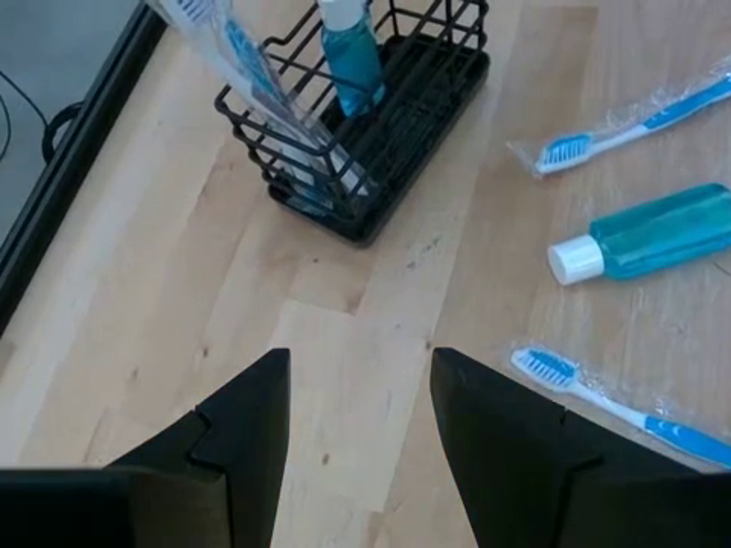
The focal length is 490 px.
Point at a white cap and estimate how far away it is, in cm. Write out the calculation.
Location: (574, 256)
Edge pixels: (570, 241), (582, 280)
Size in the image = √((582 − 570)² + (280 − 241)²) = 41 px
Actual size ≈ 2.1 cm
Depth = focal length × actual size / size in the image = 490 × 2.1 / 41 = 25.1 cm
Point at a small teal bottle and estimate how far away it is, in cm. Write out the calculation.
Location: (693, 223)
Edge pixels: (638, 205), (659, 269)
Size in the image = √((659 − 638)² + (269 − 205)²) = 67 px
Actual size ≈ 3.5 cm
Depth = focal length × actual size / size in the image = 490 × 3.5 / 67 = 25.6 cm
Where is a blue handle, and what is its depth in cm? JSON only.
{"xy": [679, 434], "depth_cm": 22.5}
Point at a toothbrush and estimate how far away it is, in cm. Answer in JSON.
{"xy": [547, 367], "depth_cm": 24.1}
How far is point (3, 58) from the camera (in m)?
1.992
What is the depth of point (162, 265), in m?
0.346
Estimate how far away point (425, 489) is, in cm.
25.0
